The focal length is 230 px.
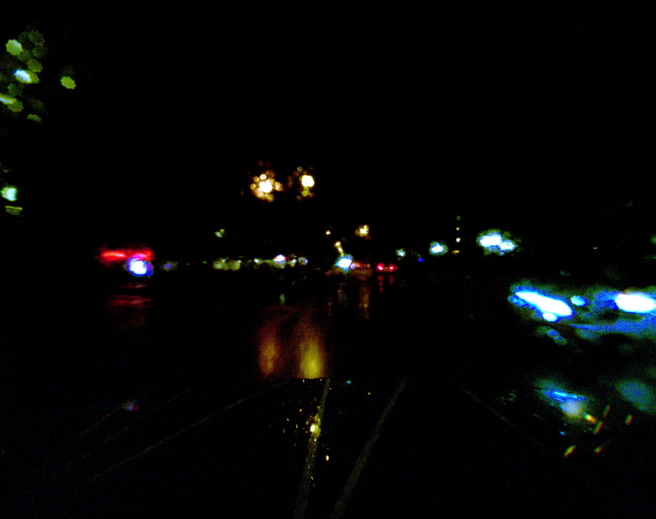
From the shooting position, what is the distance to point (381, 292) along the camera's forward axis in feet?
43.6

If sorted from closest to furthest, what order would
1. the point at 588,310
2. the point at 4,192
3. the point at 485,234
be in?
the point at 588,310 → the point at 4,192 → the point at 485,234

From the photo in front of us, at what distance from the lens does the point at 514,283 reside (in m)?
4.48

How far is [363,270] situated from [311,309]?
2401 inches

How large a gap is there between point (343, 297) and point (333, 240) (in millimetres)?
38268

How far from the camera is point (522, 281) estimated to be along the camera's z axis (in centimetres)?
451

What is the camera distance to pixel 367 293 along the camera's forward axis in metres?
13.0

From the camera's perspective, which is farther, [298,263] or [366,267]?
[366,267]

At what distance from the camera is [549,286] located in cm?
439

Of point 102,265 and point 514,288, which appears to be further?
point 102,265

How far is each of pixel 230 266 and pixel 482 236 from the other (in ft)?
198

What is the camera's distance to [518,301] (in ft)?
13.5

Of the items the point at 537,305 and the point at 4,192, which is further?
the point at 4,192

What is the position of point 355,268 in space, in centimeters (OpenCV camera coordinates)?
(639, 157, 5630)

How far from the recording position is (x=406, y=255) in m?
71.5

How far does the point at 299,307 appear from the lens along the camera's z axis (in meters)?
9.16

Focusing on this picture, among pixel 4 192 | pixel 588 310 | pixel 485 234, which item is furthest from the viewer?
pixel 485 234

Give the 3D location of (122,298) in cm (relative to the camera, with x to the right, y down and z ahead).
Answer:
(-1212, 213, 1352)

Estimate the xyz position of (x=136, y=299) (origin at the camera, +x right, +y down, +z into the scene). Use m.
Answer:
(-10.93, 2.10, 13.09)

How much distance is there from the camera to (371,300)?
10294 millimetres

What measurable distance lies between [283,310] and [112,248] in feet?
132

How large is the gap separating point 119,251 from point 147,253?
3.59 metres

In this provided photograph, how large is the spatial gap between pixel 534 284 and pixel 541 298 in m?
0.52
